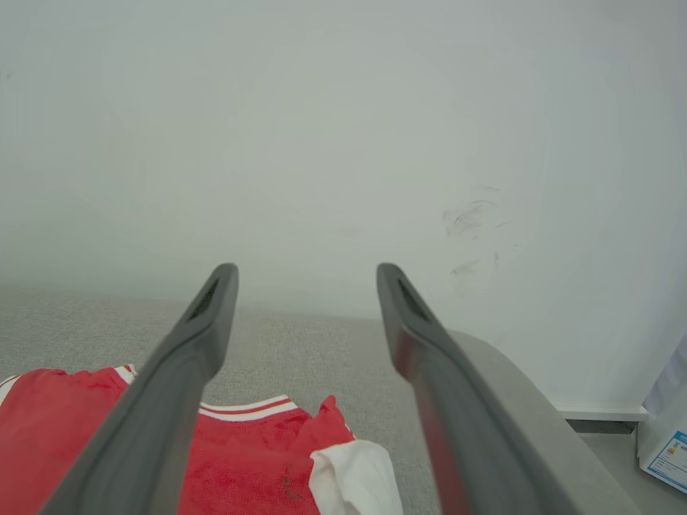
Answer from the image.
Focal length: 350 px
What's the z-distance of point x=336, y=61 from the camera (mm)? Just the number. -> 494
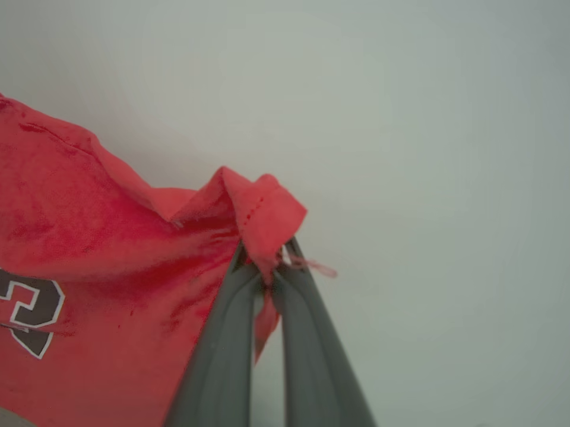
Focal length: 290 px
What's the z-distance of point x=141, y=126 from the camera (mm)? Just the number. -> 263
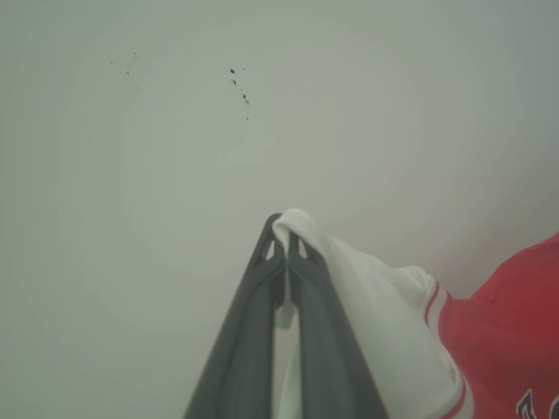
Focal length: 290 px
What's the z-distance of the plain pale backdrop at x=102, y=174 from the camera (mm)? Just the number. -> 361
